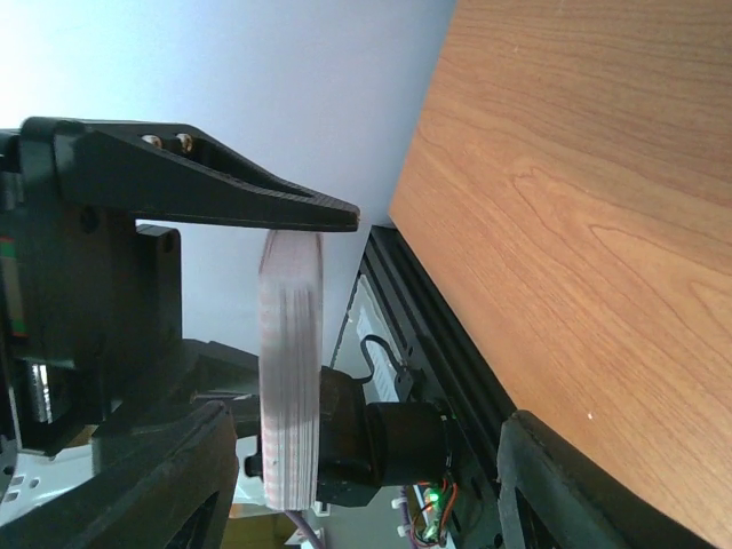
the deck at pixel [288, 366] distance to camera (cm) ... 9.7
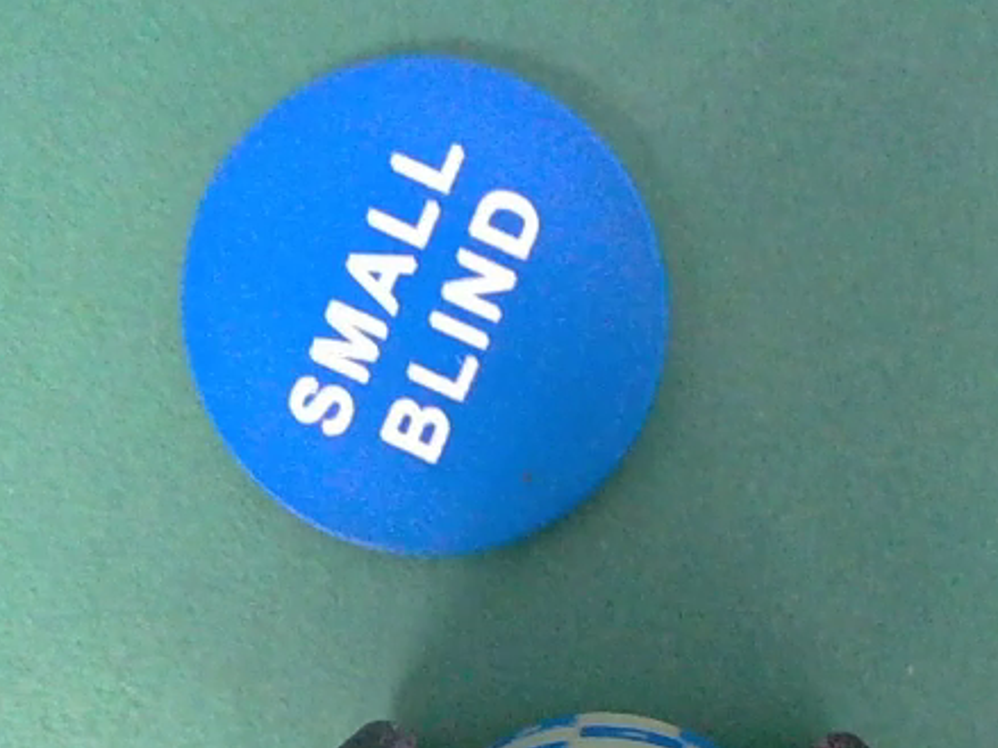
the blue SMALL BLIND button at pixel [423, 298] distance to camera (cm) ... 8.7
